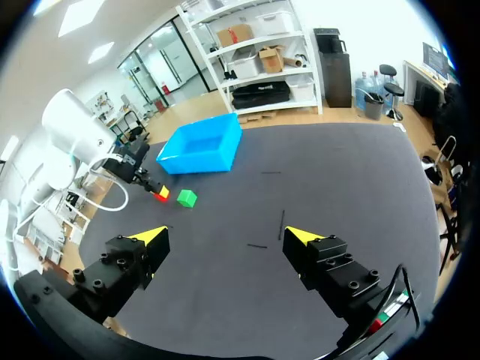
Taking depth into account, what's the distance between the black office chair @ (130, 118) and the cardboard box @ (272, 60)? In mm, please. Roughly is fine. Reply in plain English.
The vector from the black office chair @ (130, 118) to the cardboard box @ (272, 60) has a length of 3648 mm.
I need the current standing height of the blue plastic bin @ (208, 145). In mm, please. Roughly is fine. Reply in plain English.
As it sits, the blue plastic bin @ (208, 145) is 75 mm tall.
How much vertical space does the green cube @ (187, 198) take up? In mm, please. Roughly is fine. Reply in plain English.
As it sits, the green cube @ (187, 198) is 26 mm tall.
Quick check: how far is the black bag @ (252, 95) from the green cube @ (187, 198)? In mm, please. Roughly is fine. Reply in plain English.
In the real scene, the black bag @ (252, 95) and the green cube @ (187, 198) are separated by 1760 mm, point to point.
